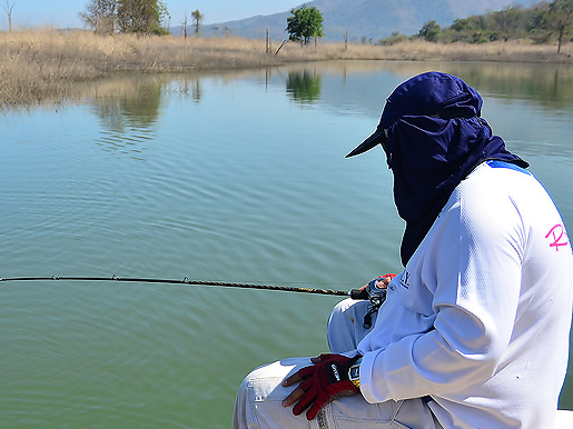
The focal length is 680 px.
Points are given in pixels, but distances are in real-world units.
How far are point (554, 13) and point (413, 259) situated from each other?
256 feet

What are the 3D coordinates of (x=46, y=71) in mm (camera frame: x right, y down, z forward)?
(-7583, -4526, 21078)

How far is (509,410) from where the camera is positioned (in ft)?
6.08

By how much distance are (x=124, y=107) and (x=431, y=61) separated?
35000 mm

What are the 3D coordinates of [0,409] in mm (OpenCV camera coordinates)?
(-1724, 1179, 3870)

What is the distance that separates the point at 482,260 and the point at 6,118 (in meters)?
14.3

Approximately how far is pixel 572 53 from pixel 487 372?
5503 cm

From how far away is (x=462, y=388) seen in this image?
184 cm

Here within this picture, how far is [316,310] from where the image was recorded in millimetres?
5601

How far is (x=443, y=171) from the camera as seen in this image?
205 centimetres

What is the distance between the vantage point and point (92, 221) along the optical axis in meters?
7.42

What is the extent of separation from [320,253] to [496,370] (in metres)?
5.02

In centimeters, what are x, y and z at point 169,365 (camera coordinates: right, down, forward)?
(-80, 104, 458)

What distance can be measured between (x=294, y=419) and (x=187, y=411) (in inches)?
86.6

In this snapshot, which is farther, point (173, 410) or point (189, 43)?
point (189, 43)

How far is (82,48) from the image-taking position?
29309 mm

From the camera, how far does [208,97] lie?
822 inches

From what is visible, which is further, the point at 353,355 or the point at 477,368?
the point at 353,355

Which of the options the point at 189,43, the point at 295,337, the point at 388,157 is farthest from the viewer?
the point at 189,43

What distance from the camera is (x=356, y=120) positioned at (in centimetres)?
1598

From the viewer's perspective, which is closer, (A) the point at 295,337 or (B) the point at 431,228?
(B) the point at 431,228

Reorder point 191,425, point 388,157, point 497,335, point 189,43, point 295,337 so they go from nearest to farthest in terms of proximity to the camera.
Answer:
point 497,335 → point 388,157 → point 191,425 → point 295,337 → point 189,43

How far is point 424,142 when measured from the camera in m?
2.04
